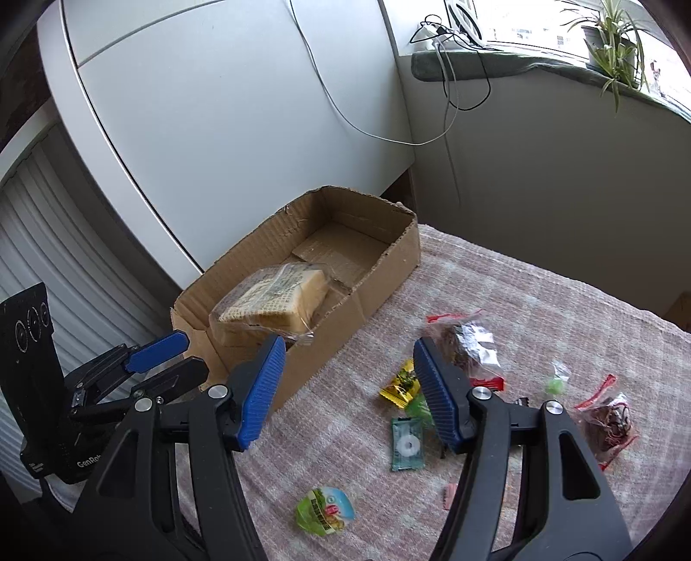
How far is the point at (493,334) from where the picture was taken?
roughly 21.3 cm

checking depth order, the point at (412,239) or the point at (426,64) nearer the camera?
the point at (412,239)

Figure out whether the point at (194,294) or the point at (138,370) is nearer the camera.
the point at (138,370)

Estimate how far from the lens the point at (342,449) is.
roughly 18.2 cm

